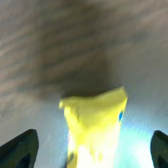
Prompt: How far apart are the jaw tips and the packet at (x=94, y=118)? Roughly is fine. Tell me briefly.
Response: The distance separating the packet at (x=94, y=118) from the fingertips is 4 centimetres.

